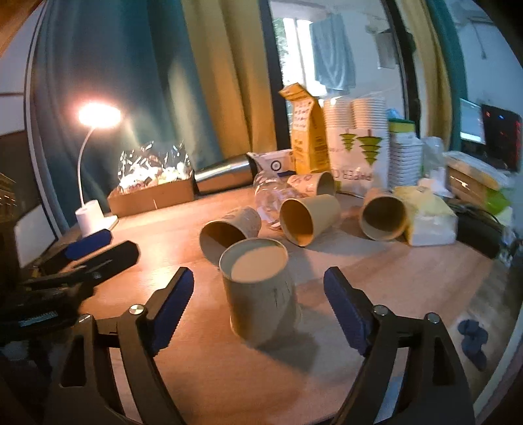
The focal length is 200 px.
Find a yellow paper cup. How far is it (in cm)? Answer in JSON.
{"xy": [261, 294], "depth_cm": 13.1}
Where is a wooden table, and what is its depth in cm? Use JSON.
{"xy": [408, 278], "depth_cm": 18.6}
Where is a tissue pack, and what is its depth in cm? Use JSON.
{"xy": [428, 219], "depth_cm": 21.0}
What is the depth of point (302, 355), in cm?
14.1
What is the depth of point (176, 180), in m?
0.481
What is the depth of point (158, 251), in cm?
31.7
